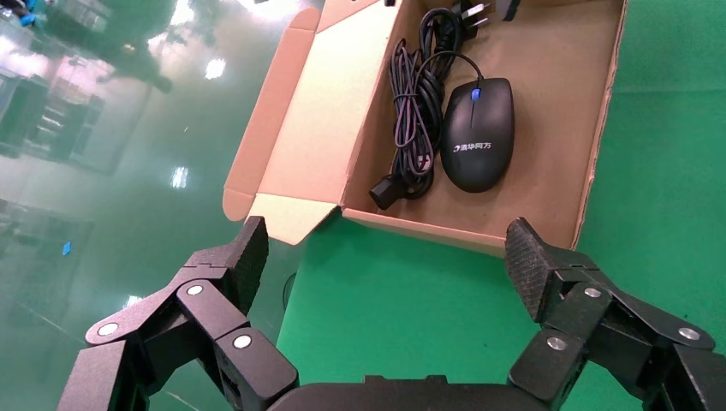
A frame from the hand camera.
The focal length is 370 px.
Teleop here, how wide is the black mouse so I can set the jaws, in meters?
0.058 m

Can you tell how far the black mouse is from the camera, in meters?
0.296 m

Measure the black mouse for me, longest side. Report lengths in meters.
0.093 m

